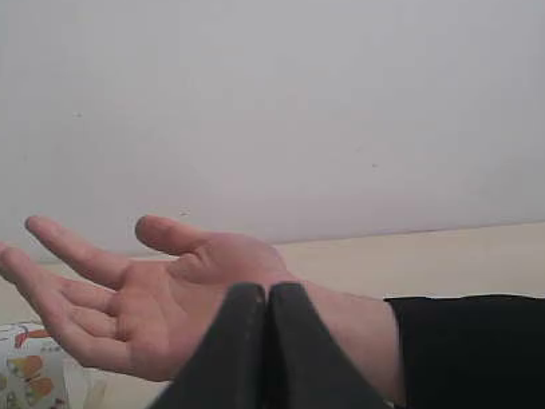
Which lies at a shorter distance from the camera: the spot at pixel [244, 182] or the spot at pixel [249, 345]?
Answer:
the spot at pixel [249, 345]
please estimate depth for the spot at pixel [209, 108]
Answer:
660 mm
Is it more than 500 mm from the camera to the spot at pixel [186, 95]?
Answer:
yes
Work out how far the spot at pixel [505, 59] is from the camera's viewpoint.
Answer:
649 mm
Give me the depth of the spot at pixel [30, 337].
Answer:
479 mm
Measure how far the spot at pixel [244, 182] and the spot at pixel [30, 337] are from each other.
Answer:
286 mm
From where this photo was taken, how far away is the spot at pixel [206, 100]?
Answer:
656 mm
